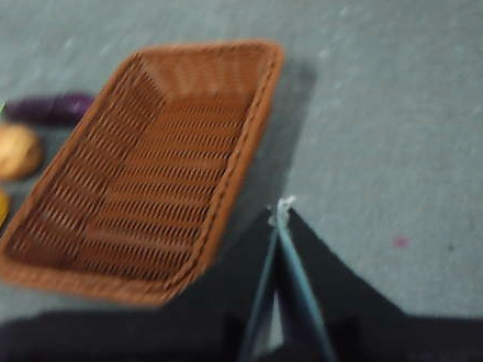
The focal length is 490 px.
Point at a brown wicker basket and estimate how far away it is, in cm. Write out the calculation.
Pixel: (120, 222)
Endpoints: (76, 293), (246, 40)
Span in pixels = sqrt((246 - 76)^2 + (293 - 40)^2) = 305 px
Real span ≈ 27.8 cm
Depth = focal length * real span / span in pixels = 490 * 27.8 / 305 = 44.7 cm
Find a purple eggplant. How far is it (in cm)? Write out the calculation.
Pixel: (57, 110)
Endpoints: (47, 95), (47, 124)
Span in pixels = 124 - 95 = 29 px
Real span ≈ 3.3 cm
Depth = focal length * real span / span in pixels = 490 * 3.3 / 29 = 55.8 cm
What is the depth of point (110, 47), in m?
0.690
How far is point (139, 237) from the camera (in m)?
0.437
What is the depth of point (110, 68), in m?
0.654
